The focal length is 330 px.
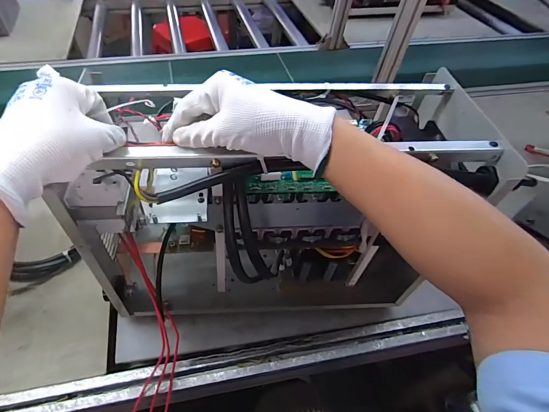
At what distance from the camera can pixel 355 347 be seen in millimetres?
516

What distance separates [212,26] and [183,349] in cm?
124.4

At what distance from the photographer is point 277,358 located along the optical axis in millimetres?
498

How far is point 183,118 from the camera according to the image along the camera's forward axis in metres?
0.303

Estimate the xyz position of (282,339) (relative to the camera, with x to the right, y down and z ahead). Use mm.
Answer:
(11, 217, 521)

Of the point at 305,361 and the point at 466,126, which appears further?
the point at 305,361

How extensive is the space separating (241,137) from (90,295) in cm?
41.0

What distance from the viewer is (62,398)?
414 millimetres

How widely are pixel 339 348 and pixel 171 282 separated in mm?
316

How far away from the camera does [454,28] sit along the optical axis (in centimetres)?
151.8

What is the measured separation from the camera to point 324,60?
48.02 inches

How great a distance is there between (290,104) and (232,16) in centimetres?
177.0

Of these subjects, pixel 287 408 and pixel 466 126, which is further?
pixel 287 408

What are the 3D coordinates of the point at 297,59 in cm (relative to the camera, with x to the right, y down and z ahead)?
(7.4, -52.4, 122.8)

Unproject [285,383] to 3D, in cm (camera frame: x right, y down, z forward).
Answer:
(1.9, 34.8, 62.4)

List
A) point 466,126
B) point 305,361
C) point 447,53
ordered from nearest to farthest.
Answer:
point 466,126, point 305,361, point 447,53

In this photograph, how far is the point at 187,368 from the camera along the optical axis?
0.463 m

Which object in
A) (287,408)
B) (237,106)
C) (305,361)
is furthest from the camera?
(287,408)

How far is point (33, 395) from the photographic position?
40.8cm

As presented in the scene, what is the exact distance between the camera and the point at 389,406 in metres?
1.209

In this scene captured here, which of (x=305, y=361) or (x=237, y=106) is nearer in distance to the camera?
(x=237, y=106)

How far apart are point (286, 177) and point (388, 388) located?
1.173 meters

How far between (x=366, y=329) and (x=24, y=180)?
1.661 feet
